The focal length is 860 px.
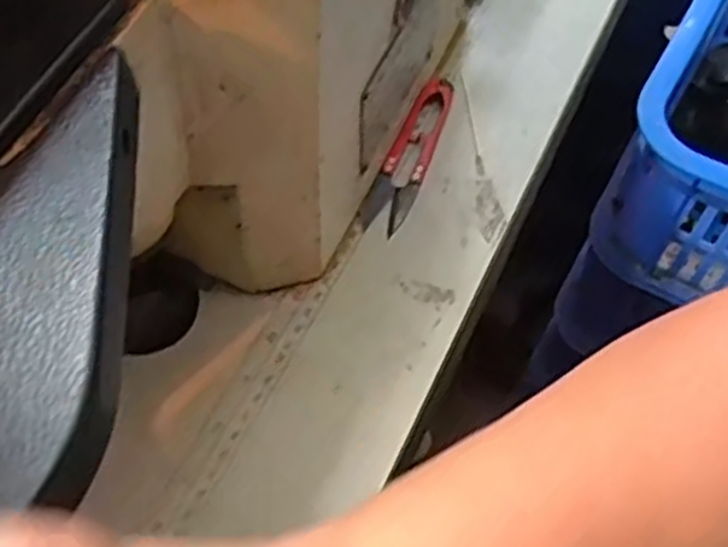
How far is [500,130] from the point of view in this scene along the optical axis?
479 mm

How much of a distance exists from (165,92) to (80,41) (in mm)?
51

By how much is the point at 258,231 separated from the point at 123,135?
0.139 m

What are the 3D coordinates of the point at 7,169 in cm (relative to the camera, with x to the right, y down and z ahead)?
(-9.6, -2.8, 23.5)

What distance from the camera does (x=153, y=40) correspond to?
0.937ft

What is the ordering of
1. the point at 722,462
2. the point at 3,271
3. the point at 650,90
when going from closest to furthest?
1. the point at 3,271
2. the point at 722,462
3. the point at 650,90

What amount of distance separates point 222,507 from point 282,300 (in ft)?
0.342

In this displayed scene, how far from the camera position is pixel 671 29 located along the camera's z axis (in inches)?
23.39

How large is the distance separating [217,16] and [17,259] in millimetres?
110

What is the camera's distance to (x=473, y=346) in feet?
3.985

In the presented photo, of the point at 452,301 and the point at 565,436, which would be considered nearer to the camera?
the point at 565,436

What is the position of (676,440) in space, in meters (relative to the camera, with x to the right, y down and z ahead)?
(0.093, 0.050, 0.252)

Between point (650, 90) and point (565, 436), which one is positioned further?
point (650, 90)

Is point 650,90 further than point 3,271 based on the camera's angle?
Yes

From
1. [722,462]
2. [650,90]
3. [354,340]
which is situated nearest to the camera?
[722,462]

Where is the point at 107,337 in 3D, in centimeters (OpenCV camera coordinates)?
(-6.5, 1.6, 22.2)

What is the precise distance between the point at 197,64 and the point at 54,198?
9.0 centimetres

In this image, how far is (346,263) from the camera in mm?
436

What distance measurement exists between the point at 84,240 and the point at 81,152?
2.8cm

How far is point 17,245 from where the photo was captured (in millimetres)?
224

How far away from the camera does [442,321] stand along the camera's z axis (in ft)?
1.379

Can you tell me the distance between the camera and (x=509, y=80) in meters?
0.501

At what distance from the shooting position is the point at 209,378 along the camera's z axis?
405 mm
